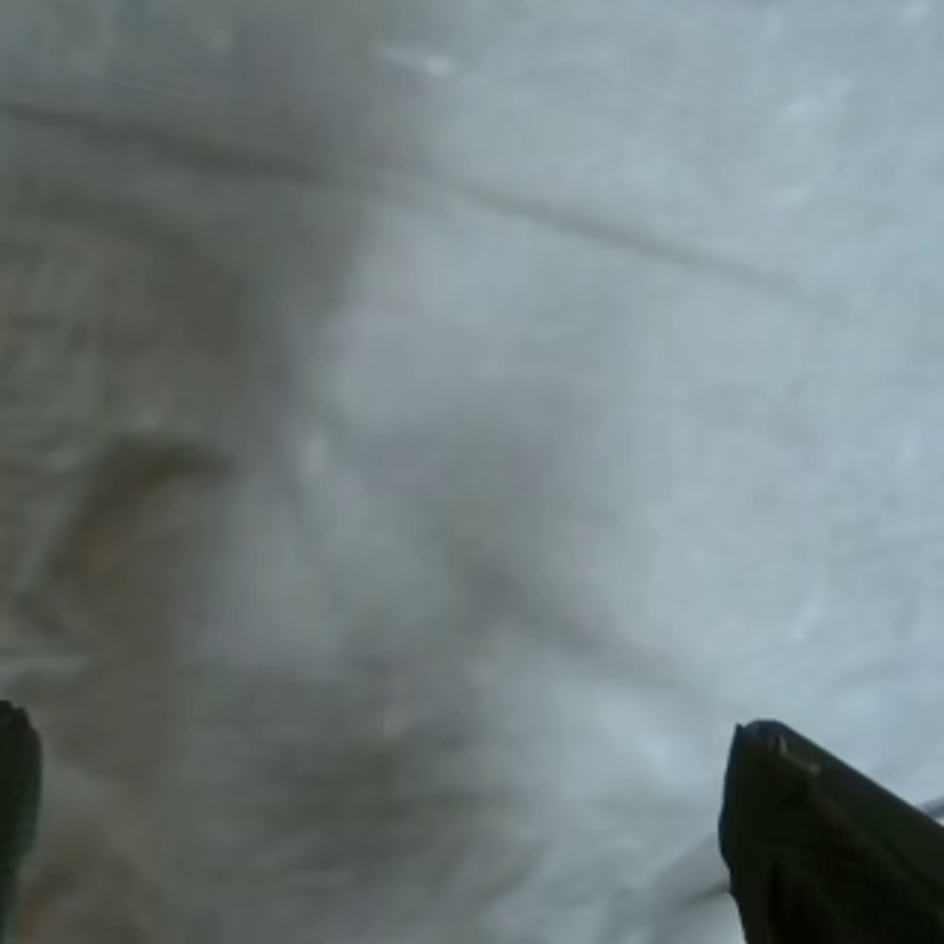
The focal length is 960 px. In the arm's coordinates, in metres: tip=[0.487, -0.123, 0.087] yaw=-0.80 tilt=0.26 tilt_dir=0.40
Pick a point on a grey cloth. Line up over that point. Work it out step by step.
Grey cloth: at (511, 329)
Going straight down, the gripper lands at: (337, 494)
Error right in the image ~ 0.032 m
Error up in the image ~ 0.032 m
Image right, in the arm's axes = (cos(yaw), sin(yaw)) = (cos(-0.80), sin(-0.80)) = (0.697, -0.717)
Image up, in the arm's axes = (-sin(yaw), cos(yaw)) = (0.717, 0.697)
Move = error right * image right + error up * image up = 0.032 * (0.697, -0.717) + 0.032 * (0.717, 0.697) = (0.045, -0.001) m
New position = tip + move = (0.487, -0.123) + (0.045, -0.001) = (0.532, -0.124) m
Distance to move = sqrt(0.045**2 + (-0.001)**2) = 0.045 m
Already lined up (within 0.02 m)? 0.045 >= 0.02, so no
